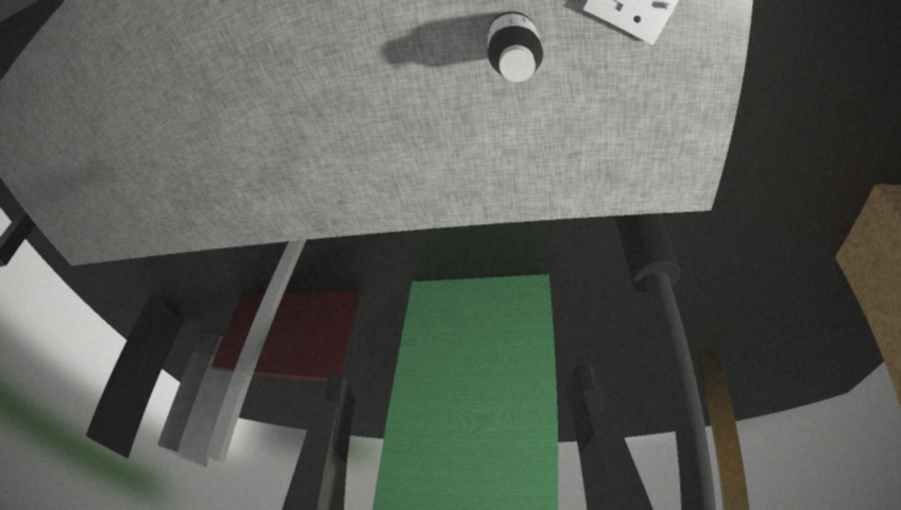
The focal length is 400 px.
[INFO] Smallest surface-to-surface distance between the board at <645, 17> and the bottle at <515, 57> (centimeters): 5
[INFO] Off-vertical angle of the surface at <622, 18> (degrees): 90
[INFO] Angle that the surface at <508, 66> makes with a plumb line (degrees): 90
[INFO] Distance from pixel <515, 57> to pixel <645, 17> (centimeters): 17
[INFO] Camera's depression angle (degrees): 42
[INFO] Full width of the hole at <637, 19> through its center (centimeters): 1
